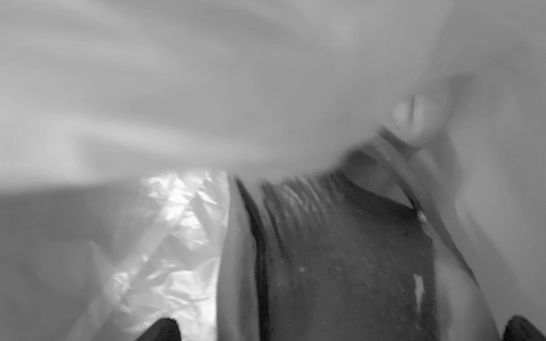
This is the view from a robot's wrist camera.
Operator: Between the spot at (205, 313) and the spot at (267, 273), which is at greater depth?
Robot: The spot at (205, 313).
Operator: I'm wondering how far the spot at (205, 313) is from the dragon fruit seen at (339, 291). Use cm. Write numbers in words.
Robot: Nine centimetres.
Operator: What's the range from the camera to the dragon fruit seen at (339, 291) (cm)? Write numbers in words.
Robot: Nine centimetres.
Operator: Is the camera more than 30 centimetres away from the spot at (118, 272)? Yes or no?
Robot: No.
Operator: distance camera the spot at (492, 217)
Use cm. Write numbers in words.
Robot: Sixteen centimetres.
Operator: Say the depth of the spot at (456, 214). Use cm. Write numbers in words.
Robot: Sixteen centimetres.
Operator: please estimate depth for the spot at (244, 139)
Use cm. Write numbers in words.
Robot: Seventeen centimetres.
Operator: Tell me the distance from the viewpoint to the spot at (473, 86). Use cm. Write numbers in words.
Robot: Seventeen centimetres.
